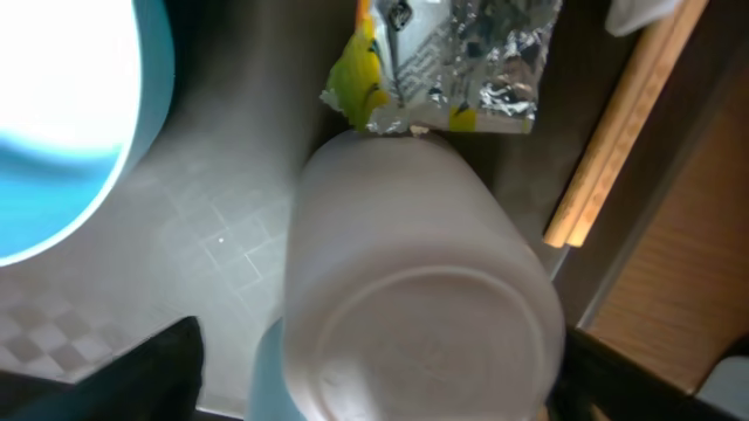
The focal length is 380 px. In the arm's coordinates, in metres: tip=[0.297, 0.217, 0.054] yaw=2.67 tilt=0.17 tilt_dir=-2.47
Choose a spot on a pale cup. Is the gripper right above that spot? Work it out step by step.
Pale cup: pixel (423, 305)
Spot straight below the gripper: (370, 348)
Error right in the picture ≈ 0.007 m
Error up in the picture ≈ 0.025 m
Picture right, in the arm's axes = (cos(yaw), sin(yaw)) = (cos(2.67), sin(2.67)) = (-0.891, 0.454)
Picture up, in the arm's axes = (-sin(yaw), cos(yaw)) = (-0.454, -0.891)
Move = error right × picture right + error up × picture up = 0.007 × (-0.891, 0.454) + 0.025 × (-0.454, -0.891) = (-0.018, -0.019) m
Goal = tip + move = (0.297, 0.217) + (-0.018, -0.019) = (0.279, 0.198) m
Distance to move = √((-0.018)² + (-0.019)²) = 0.026 m
Lined up (within 0.02 m)? 0.026 ≥ 0.02, so no
